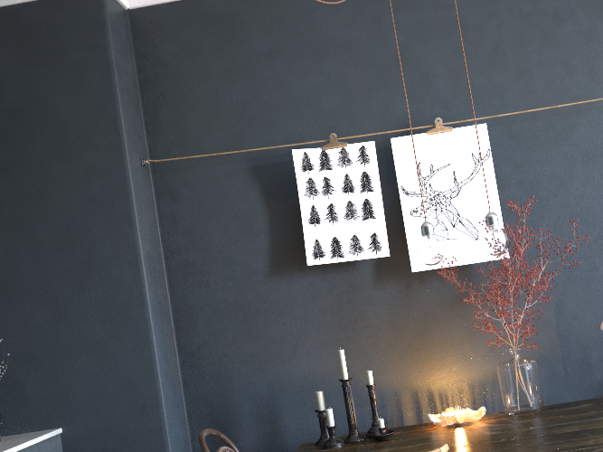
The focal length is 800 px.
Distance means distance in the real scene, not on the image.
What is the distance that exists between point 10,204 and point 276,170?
48.9 inches

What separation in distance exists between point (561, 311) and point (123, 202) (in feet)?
6.93

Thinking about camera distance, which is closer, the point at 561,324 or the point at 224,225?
the point at 561,324

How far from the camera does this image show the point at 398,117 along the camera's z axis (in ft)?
12.8

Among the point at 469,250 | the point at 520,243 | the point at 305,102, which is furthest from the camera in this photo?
the point at 305,102

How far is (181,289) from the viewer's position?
13.0 ft

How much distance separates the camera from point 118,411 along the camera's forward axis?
366 centimetres

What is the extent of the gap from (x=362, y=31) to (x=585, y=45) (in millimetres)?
1074

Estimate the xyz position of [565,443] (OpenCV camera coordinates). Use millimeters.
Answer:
(934, 769, 2761)

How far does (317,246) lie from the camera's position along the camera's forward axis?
12.5 ft

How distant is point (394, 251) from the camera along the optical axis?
3855 mm

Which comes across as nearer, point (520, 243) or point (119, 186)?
point (520, 243)

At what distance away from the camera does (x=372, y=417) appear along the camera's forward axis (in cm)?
381

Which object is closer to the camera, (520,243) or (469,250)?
(520,243)

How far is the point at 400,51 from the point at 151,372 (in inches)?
76.0

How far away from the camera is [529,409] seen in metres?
3.40

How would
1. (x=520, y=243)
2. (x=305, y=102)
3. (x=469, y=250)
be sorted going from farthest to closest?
1. (x=305, y=102)
2. (x=469, y=250)
3. (x=520, y=243)

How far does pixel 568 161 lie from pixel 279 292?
1.53 metres

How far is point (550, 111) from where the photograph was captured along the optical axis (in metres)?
3.81

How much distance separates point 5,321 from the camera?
376 cm

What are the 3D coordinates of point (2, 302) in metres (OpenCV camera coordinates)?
(-1.37, 0.35, 3.77)

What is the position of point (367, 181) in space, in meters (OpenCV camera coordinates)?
(0.31, -0.21, 3.80)

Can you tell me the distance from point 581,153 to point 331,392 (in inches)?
65.5
